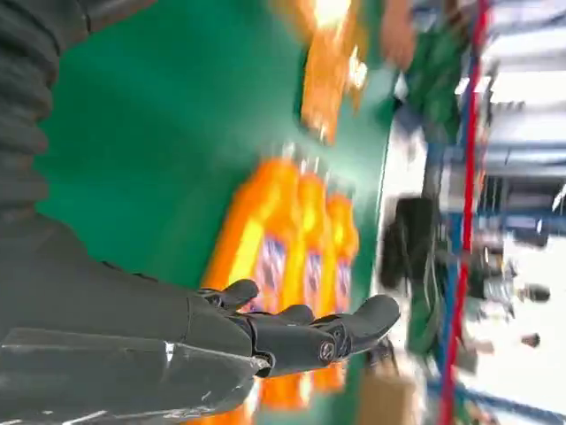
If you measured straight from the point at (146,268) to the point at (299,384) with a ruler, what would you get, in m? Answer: ~0.238 m
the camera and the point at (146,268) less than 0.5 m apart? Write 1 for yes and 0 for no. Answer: 1
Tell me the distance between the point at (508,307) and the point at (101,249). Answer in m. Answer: ~3.889 m
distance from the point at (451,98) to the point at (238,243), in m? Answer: ~2.344 m
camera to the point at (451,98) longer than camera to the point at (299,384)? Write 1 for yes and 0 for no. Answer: 1
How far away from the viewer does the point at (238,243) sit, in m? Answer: ~0.351 m
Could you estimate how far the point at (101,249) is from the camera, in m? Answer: ~0.267 m
